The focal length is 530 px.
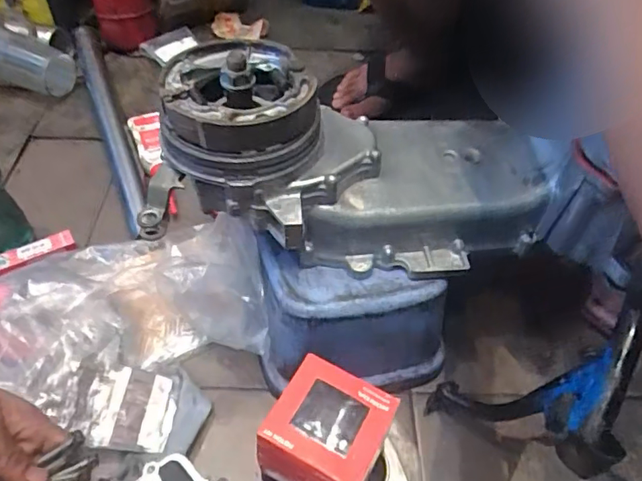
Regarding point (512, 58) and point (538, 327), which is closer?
point (538, 327)

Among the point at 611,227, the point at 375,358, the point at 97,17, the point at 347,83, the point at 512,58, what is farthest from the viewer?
the point at 97,17

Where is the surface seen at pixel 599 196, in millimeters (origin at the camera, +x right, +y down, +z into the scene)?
(224, -35, 425)

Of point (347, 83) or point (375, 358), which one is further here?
point (347, 83)

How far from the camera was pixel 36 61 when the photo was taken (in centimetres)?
87.6

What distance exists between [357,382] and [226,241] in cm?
24.6

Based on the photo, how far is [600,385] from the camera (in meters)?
0.391

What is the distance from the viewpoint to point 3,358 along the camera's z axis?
0.525 metres

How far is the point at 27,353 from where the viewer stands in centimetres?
53.7

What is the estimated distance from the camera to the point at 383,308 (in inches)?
18.35

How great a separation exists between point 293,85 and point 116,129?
480 millimetres

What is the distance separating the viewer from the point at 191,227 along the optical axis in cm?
68.3

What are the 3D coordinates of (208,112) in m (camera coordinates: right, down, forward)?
(-0.087, -0.099, 0.405)

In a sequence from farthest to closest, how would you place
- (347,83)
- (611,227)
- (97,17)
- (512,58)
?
(97,17)
(347,83)
(512,58)
(611,227)

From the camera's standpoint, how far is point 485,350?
1.795 ft

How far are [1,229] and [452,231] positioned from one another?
0.536m

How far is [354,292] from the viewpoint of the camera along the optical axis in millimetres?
469

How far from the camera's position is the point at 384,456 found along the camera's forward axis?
42.1 centimetres

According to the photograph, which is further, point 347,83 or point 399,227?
point 347,83

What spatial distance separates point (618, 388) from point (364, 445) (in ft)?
0.628

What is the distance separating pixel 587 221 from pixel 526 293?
0.096m

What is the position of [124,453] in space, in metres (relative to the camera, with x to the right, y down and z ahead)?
(-0.181, 0.197, 0.484)

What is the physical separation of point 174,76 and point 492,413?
1.345ft
